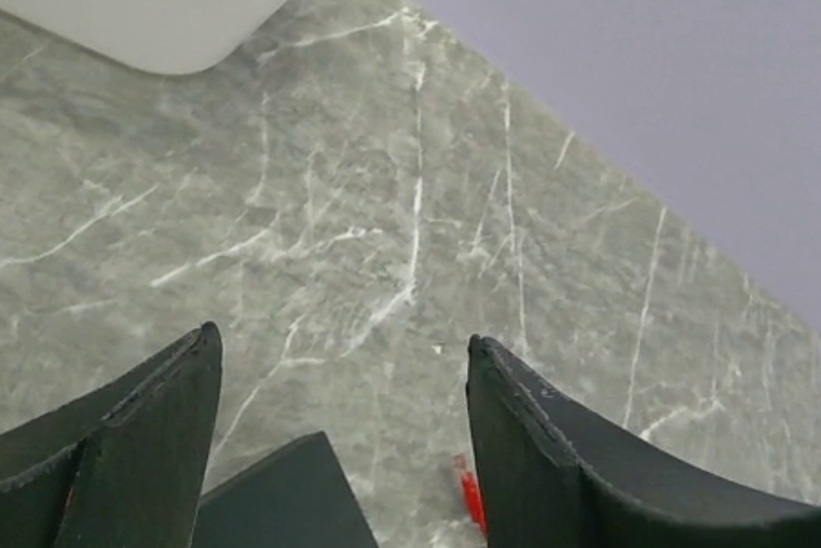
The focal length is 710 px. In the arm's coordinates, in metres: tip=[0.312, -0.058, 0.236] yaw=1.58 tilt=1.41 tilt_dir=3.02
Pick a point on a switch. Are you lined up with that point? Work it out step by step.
Switch: at (292, 541)
Where the gripper would land, going straight down: (39, 490)
Offset right in the picture ≈ 0.114 m
Offset up in the picture ≈ -0.013 m
Picture right, in the arm's axes = (cos(yaw), sin(yaw)) = (cos(1.58), sin(1.58)) = (-0.009, 1.000)
Picture up, in the arm's axes = (-sin(yaw), cos(yaw)) = (-1.000, -0.009)
Move = offset right × picture right + offset up × picture up = 0.114 × (-0.009, 1.000) + (-0.013) × (-1.000, -0.009) = (0.012, 0.114) m
Goal = tip + move = (0.312, -0.058) + (0.012, 0.114) = (0.324, 0.056) m
Length of the move = √(0.012² + 0.114²) = 0.115 m
Lined up (within 0.02 m)? 0.115 ≥ 0.02, so no
